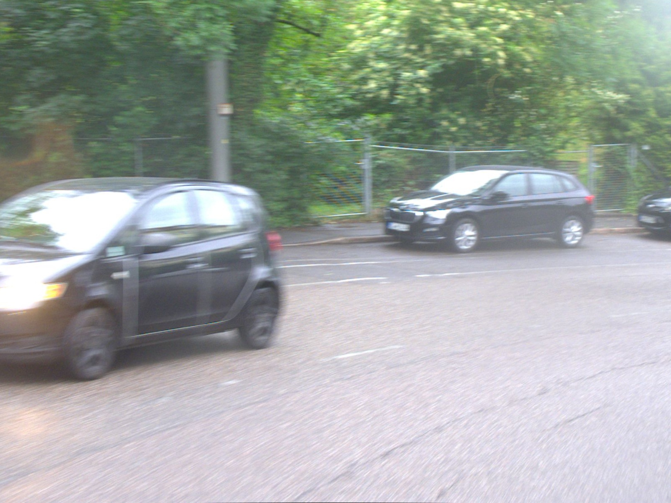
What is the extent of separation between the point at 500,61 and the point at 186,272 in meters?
20.4

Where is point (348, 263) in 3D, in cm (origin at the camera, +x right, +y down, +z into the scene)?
(20, 17, 2207)

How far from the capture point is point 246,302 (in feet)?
41.2

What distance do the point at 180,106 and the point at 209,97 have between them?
57 cm

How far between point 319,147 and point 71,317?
16.6m

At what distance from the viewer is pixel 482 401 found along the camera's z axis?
1095 cm

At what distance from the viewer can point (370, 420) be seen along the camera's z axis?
971 cm

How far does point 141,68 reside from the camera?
27.0 metres

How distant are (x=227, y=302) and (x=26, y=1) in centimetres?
1763

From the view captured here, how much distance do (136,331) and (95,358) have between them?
0.53 m

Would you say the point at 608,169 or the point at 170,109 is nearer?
the point at 170,109

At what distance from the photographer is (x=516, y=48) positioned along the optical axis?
3232 cm

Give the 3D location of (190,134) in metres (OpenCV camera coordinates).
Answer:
(-2.74, -2.19, 27.04)

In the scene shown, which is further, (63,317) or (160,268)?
(160,268)

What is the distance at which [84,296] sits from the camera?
10948 millimetres

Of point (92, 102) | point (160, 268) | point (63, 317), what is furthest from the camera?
point (92, 102)

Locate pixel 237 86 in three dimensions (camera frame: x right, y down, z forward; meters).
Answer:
(-1.79, -2.97, 26.10)

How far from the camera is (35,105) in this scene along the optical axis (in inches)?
1022

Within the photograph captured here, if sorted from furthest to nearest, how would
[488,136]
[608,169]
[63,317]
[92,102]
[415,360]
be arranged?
[608,169] → [488,136] → [92,102] → [415,360] → [63,317]

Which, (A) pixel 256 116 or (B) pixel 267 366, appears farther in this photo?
(A) pixel 256 116

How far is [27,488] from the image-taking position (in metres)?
7.19

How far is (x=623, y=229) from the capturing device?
97.6 ft

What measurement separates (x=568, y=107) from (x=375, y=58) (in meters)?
4.84
